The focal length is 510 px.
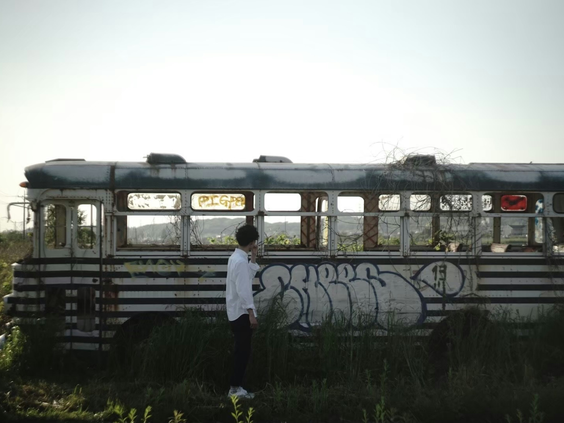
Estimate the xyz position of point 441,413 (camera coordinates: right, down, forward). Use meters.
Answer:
(1.72, 2.17, 5.54)

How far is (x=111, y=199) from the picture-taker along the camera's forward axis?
7.53 m

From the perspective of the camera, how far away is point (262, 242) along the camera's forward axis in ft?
24.7

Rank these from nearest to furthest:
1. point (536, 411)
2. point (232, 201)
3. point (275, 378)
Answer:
point (536, 411), point (275, 378), point (232, 201)

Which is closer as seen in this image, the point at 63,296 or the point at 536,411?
the point at 536,411

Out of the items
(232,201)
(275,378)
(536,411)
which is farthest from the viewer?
(232,201)

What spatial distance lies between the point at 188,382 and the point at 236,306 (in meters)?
1.15

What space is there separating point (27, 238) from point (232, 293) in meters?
4.42

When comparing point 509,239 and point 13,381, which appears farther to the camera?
point 509,239

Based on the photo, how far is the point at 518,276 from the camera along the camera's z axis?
25.7 ft

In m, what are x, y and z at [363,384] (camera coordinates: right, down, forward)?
(1.02, 2.15, 6.39)

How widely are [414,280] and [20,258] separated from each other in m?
6.00

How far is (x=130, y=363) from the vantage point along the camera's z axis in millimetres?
6985

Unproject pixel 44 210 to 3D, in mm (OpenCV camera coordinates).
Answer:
(-3508, -18, 7576)

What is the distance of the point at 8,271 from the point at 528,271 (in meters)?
16.0

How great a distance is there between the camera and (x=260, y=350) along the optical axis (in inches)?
274

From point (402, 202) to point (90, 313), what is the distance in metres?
4.90

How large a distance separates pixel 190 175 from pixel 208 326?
222 cm

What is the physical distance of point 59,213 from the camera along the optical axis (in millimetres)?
7740

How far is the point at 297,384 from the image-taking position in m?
6.63

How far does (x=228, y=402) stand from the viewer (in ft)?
19.2

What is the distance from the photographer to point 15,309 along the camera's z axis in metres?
7.34
